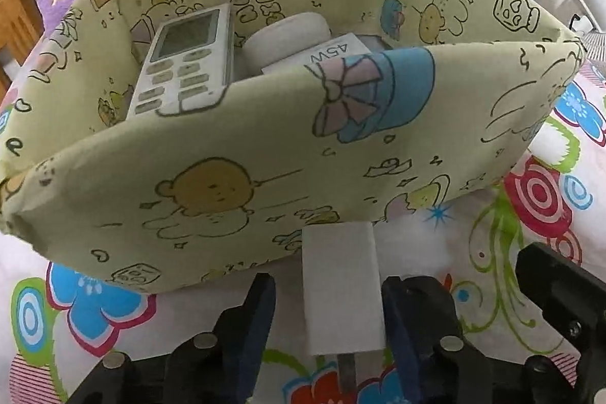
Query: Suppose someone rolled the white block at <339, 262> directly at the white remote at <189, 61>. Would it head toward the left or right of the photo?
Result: left
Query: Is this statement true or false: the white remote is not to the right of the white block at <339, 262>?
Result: true
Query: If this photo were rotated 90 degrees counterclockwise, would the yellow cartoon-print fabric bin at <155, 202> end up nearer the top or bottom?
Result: bottom
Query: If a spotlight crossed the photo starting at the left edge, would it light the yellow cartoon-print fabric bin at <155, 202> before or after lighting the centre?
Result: before
